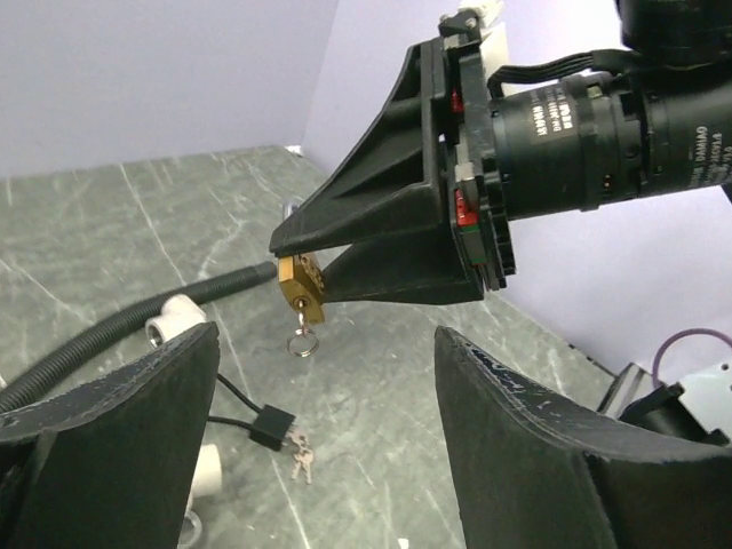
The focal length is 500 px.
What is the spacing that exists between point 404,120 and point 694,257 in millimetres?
586

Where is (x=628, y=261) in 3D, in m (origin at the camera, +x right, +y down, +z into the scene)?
(0.363, -0.018, 0.695)

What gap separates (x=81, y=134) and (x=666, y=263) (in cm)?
80.6

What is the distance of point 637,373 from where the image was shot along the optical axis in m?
0.711

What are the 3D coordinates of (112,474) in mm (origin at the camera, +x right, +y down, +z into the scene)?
(-43, 34, 80)

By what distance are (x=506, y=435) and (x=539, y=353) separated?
63.8 cm

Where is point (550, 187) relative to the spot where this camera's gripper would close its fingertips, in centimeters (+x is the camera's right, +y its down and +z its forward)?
(9.0, -5.5, 6.1)

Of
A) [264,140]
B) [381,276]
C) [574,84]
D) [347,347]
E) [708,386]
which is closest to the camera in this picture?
[574,84]

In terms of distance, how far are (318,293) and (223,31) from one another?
648 mm

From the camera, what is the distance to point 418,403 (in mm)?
534

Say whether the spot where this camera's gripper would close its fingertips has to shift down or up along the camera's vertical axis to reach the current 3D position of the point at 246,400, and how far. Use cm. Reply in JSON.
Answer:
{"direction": "down", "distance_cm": 9.9}

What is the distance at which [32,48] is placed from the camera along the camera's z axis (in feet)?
1.813

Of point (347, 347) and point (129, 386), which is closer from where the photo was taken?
point (129, 386)

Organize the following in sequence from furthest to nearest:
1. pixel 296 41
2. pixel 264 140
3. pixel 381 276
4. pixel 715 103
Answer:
pixel 264 140 → pixel 296 41 → pixel 381 276 → pixel 715 103

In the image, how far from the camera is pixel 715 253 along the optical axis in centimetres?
63.2

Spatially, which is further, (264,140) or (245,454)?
(264,140)

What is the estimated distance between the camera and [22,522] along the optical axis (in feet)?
0.192

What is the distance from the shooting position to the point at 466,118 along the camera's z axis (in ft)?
0.668

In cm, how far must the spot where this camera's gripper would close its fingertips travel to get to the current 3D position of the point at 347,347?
42.4

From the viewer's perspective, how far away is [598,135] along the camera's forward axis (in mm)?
198

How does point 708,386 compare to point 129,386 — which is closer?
point 129,386

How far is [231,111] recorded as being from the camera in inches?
32.60

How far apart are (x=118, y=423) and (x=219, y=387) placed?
0.405 m

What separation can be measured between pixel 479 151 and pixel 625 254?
0.595 meters

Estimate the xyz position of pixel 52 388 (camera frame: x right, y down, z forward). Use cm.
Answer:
(-26.5, 9.6, 40.1)

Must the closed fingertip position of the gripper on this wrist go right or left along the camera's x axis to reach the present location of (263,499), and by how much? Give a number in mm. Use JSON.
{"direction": "left", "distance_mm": 71}

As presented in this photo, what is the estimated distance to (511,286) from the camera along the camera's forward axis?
81.3 centimetres
